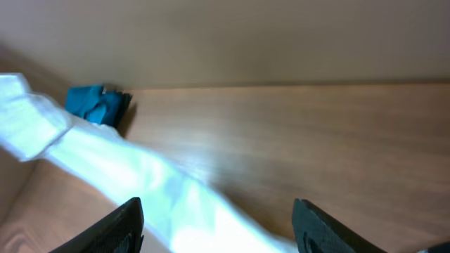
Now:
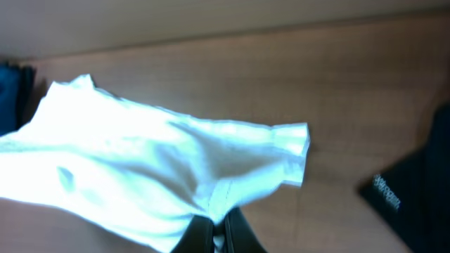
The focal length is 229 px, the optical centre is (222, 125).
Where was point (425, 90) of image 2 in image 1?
out of view
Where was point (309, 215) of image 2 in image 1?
out of view
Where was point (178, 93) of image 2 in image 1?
[232, 130]
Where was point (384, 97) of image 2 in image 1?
[441, 165]
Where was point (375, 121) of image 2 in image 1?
[428, 189]
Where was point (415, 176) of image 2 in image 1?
out of view
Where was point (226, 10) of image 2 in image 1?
[282, 66]
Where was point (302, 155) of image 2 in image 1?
hidden
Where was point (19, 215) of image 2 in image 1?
[97, 206]
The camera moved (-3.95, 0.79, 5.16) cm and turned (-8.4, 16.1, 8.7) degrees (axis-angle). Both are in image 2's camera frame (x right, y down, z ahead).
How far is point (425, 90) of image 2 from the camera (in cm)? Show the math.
Match in image 1: out of view, so can't triangulate
Estimated depth ≈ 35.3 cm
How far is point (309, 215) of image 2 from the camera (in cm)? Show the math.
Match in image 1: out of view, so can't triangulate
Estimated depth ≈ 35.4 cm
